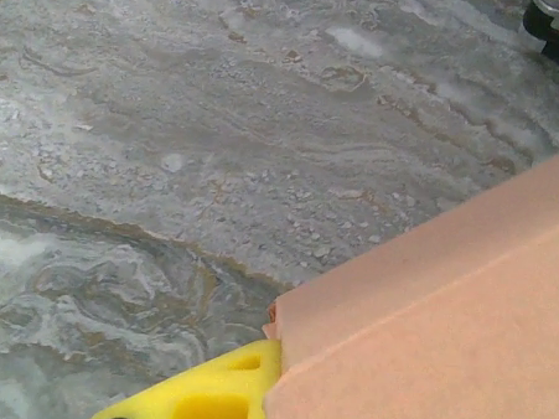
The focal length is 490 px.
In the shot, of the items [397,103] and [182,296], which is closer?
[182,296]

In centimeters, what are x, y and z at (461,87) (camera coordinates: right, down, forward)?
(8.9, -6.0, 23.4)

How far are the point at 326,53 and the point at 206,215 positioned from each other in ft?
0.351

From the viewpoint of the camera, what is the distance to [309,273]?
20.0cm

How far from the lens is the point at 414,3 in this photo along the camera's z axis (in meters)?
0.262

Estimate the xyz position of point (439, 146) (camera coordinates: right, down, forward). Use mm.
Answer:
(73, -29, 221)

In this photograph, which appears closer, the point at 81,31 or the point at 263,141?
the point at 263,141

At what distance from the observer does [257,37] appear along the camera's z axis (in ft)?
0.851

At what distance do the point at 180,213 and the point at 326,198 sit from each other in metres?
0.065

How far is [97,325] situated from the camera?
19.8cm

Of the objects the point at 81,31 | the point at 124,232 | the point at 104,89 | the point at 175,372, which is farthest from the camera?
the point at 81,31

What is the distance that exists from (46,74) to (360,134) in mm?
173

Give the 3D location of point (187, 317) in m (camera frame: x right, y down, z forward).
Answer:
(-0.037, 0.043, 0.197)

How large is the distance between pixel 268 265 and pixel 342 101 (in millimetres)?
91

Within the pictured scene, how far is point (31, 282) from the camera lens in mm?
209

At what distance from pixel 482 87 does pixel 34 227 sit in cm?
22.1

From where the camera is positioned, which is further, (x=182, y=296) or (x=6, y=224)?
(x=6, y=224)

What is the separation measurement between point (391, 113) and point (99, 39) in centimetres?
16.8

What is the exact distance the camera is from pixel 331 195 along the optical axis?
0.706ft

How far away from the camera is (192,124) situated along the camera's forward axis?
23.8 cm

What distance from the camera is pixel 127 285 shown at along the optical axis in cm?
20.4

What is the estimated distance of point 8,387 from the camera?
190mm

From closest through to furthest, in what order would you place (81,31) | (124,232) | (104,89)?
(124,232), (104,89), (81,31)
